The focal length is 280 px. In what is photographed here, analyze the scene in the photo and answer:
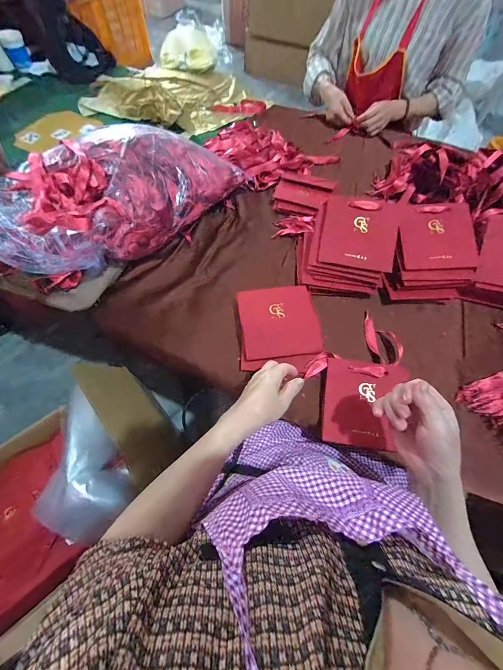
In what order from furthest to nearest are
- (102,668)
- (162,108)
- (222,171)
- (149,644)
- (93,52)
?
(93,52), (162,108), (222,171), (149,644), (102,668)

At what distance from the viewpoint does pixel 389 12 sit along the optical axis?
31.03 inches

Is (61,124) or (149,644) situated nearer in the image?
(149,644)

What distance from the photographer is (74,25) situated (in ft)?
3.157

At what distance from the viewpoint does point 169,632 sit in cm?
15.2

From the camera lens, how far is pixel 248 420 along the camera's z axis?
367 millimetres

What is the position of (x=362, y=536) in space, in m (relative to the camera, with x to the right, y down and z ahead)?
(0.098, 0.177, 0.244)

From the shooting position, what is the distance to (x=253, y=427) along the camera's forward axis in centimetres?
36.5

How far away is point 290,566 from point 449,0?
1276 millimetres

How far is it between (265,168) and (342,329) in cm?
46.9

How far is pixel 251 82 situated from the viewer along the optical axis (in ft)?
7.186

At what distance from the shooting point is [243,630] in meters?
0.152

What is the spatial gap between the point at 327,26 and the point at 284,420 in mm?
1217

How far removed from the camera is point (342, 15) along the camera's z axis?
845 mm

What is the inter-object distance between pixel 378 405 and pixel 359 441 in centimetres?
12.0

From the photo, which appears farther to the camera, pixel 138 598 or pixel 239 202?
pixel 239 202

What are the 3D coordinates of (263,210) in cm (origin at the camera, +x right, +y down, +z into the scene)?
(3.0, -31.9, 71.2)

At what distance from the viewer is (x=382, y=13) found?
2.613 ft

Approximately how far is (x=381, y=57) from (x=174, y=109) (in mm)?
640

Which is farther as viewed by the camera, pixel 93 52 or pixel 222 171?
pixel 93 52

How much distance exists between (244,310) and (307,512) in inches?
14.11

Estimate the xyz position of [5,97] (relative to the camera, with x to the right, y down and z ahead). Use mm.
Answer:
(-769, -742, 871)

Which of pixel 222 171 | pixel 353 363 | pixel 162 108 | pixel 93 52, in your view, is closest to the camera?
pixel 353 363
